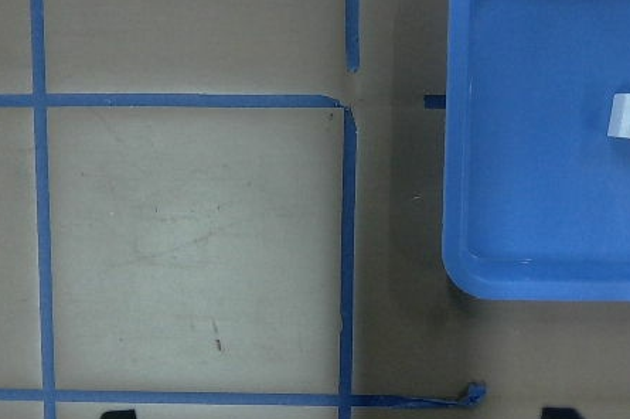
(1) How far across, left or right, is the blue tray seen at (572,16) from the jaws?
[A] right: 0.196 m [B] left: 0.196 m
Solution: [A] right: 0.196 m
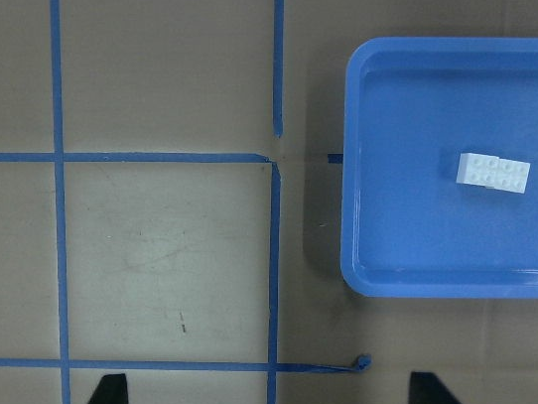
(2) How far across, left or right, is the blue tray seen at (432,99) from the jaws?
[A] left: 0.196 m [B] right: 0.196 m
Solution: [B] right: 0.196 m
